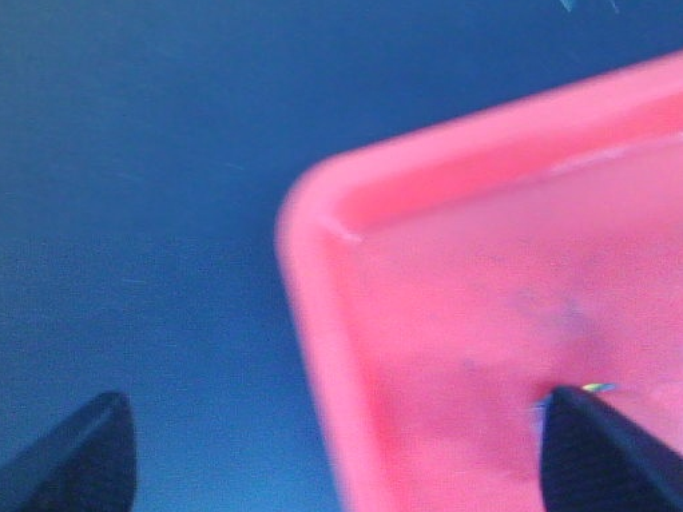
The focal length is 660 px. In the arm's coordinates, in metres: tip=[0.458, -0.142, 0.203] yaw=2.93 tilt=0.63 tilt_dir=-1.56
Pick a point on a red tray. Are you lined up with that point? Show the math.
Red tray: pixel (586, 231)
Where the gripper would land if lowered straight down: (400, 429)
Offset right in the image ~ 0.084 m
Offset up in the image ~ 0.089 m
Image right, in the arm's axes = (cos(yaw), sin(yaw)) = (cos(2.93), sin(2.93)) = (-0.978, 0.210)
Image up, in the arm's axes = (-sin(yaw), cos(yaw)) = (-0.210, -0.978)
Move = offset right * image right + offset up * image up = 0.084 * (-0.978, 0.210) + 0.089 * (-0.210, -0.978) = (-0.101, -0.069) m
Target = tip + move = (0.458, -0.142) + (-0.101, -0.069) = (0.357, -0.211) m
Distance to move = sqrt((-0.101)**2 + (-0.069)**2) = 0.122 m
Lined up (within 0.02 m)? 0.122 >= 0.02, so no
